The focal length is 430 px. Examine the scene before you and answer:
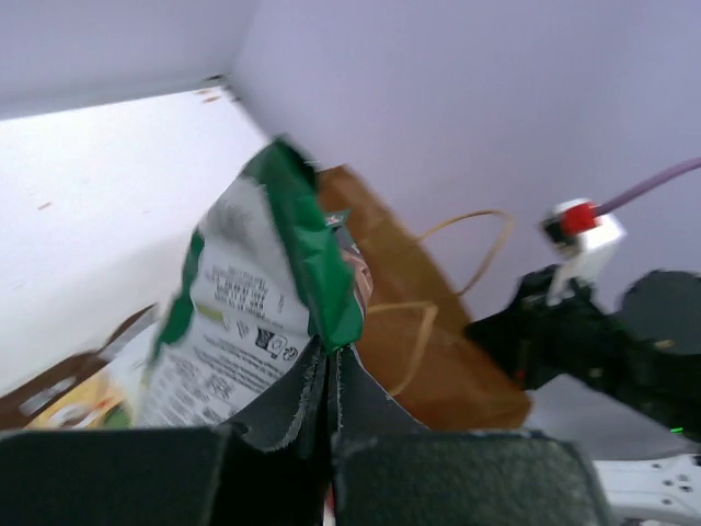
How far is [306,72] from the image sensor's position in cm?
77.0

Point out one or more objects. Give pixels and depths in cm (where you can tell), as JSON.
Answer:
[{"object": "packet", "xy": [257, 301], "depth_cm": 14.7}, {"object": "bag", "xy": [411, 330]}]

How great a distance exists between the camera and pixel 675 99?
51.4 centimetres

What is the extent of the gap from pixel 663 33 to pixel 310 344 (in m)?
0.600

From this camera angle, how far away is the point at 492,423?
1.305 feet

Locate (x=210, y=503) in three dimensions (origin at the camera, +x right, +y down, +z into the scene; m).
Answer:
(-0.011, 0.017, 0.031)

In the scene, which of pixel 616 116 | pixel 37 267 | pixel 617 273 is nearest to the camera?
pixel 37 267

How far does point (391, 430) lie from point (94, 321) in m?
0.537

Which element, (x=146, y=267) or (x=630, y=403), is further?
(x=146, y=267)

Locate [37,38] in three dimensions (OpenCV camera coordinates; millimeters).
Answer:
(-386, -275, 510)

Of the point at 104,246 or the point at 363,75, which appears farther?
the point at 363,75

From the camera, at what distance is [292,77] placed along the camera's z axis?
787 mm

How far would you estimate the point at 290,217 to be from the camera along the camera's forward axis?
4.79 inches

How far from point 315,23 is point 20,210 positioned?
1.727 ft

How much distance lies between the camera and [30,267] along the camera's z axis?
468 mm

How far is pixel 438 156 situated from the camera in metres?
0.706

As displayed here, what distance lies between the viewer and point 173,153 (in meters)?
0.651

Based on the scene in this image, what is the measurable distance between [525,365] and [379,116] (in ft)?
1.680
